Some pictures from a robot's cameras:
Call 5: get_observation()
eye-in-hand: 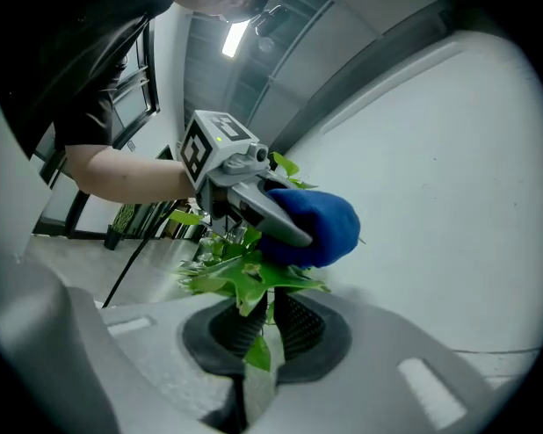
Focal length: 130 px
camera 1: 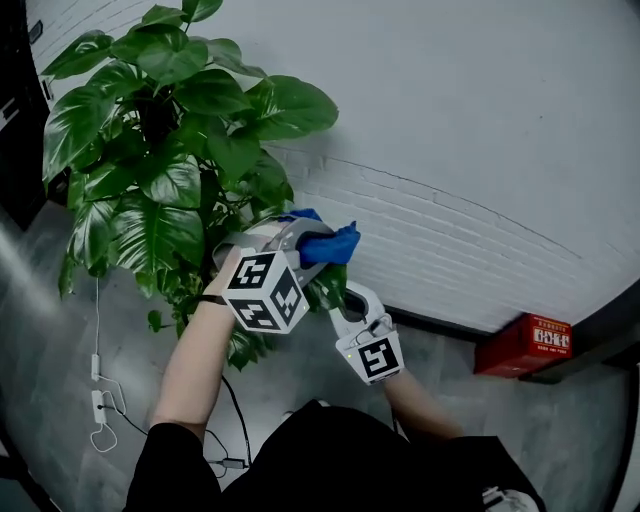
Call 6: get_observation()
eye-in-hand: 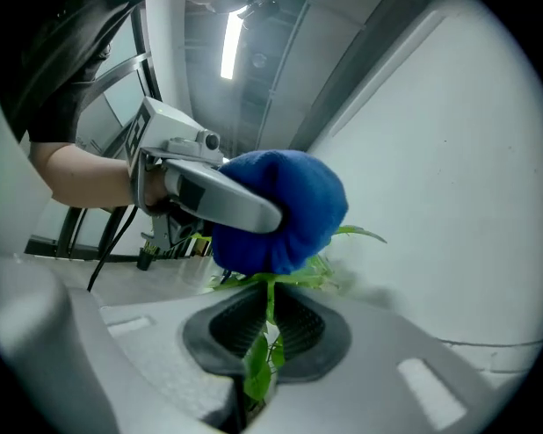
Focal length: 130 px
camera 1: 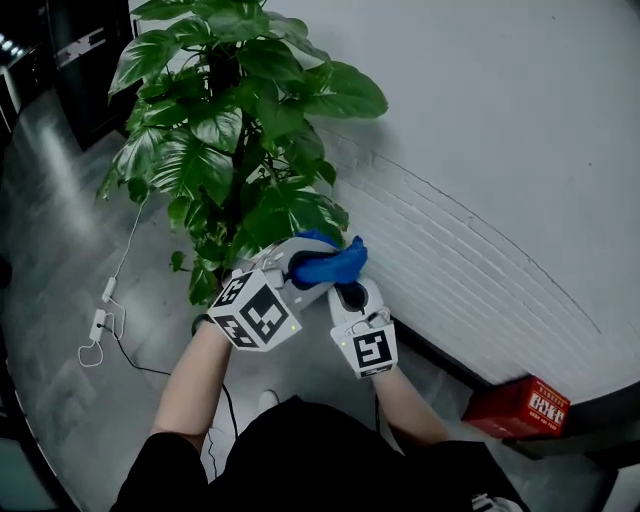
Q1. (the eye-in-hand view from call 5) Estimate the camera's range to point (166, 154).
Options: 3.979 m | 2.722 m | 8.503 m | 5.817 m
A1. 2.722 m

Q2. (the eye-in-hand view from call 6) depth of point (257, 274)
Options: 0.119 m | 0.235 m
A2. 0.119 m

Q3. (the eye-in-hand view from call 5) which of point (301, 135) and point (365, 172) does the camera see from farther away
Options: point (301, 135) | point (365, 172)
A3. point (301, 135)

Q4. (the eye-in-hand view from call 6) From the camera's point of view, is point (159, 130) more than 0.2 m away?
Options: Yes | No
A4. No

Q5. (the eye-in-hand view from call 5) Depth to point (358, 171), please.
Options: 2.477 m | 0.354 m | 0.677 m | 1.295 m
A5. 0.677 m

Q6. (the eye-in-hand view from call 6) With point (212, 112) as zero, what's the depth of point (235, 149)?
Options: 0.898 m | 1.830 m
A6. 0.898 m

